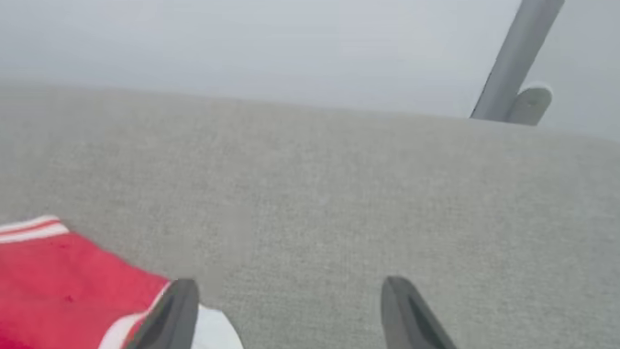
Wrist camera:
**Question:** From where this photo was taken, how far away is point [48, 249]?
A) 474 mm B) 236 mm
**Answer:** B) 236 mm

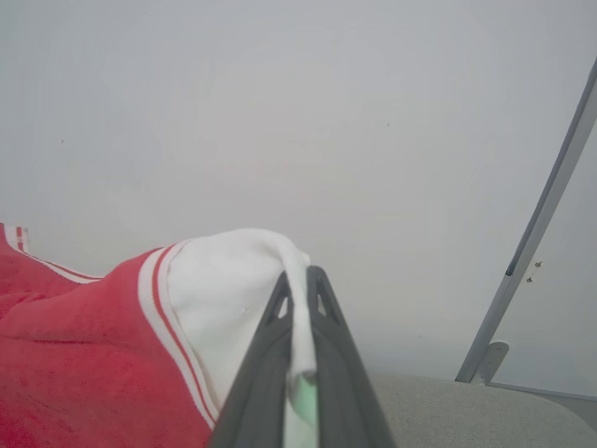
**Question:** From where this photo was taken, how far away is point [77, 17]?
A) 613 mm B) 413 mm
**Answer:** B) 413 mm

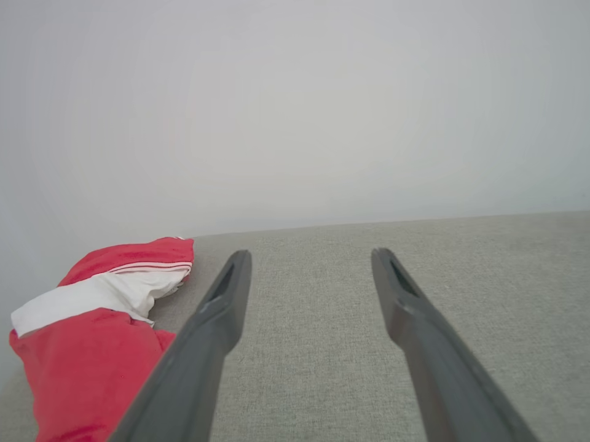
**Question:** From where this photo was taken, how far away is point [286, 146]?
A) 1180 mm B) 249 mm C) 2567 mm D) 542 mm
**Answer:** D) 542 mm

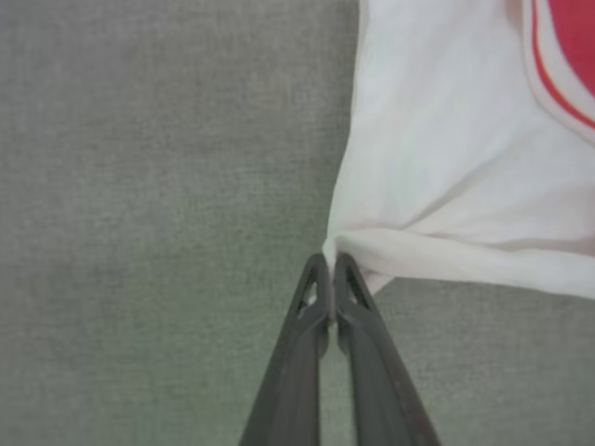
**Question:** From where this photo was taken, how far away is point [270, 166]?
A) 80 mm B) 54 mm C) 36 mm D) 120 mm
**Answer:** D) 120 mm

